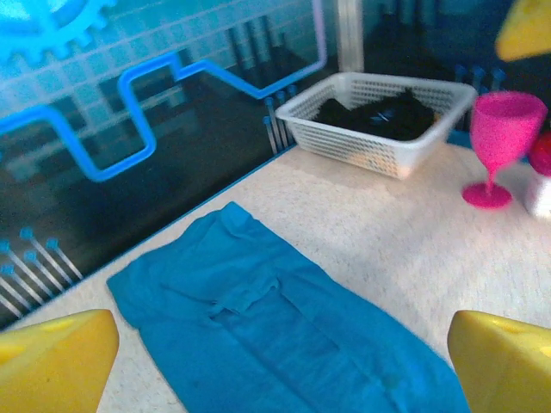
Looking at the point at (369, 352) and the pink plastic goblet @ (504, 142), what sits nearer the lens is the point at (369, 352).
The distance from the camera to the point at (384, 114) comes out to 712 millimetres.
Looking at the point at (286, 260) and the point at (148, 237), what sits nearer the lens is the point at (286, 260).
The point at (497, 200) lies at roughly 551 millimetres from the camera.
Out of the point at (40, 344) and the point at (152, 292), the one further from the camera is the point at (152, 292).
